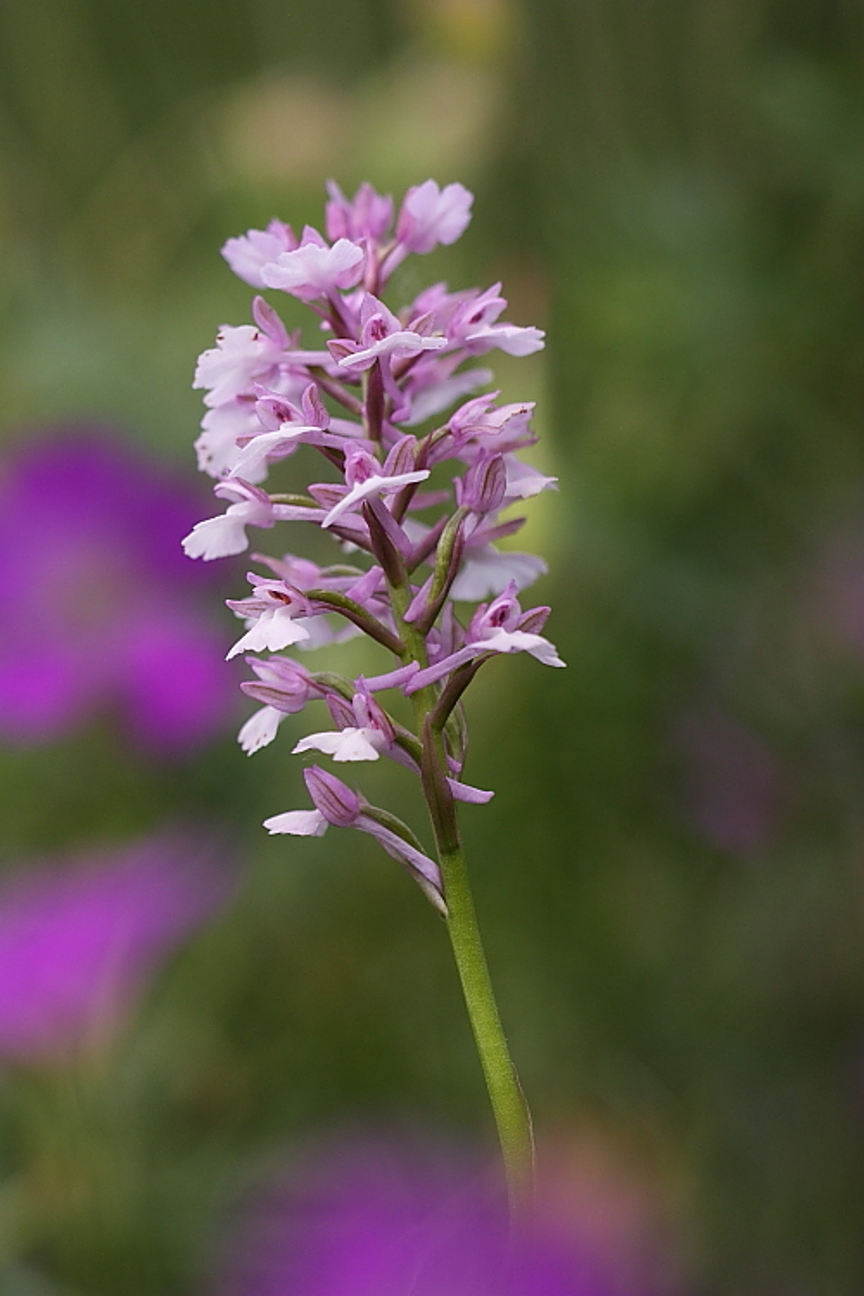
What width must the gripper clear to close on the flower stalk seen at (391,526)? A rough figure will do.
roughly 3 cm
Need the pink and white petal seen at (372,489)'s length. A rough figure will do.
roughly 1 cm
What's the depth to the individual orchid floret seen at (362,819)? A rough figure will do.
roughly 21 cm
